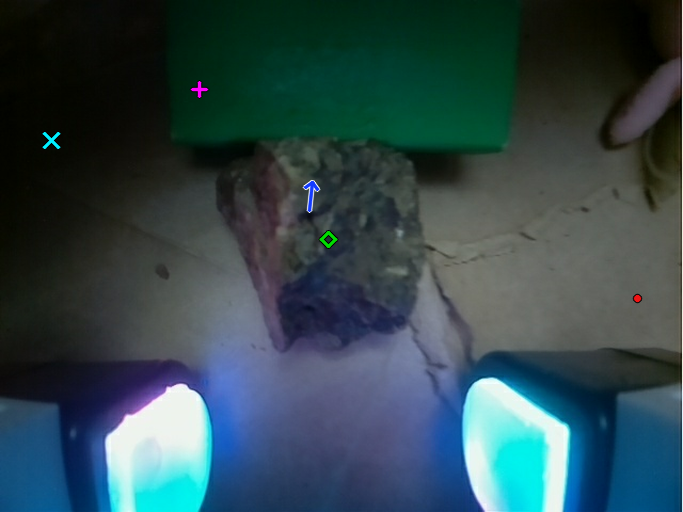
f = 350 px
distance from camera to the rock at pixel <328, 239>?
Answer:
approx. 63 millimetres
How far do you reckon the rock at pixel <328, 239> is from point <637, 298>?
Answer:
approx. 89 millimetres
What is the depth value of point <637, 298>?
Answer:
approx. 88 millimetres
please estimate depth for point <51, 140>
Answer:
approx. 97 millimetres
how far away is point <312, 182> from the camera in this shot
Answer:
approx. 59 millimetres
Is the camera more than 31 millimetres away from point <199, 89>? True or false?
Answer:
true
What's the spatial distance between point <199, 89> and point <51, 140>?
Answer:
approx. 56 millimetres
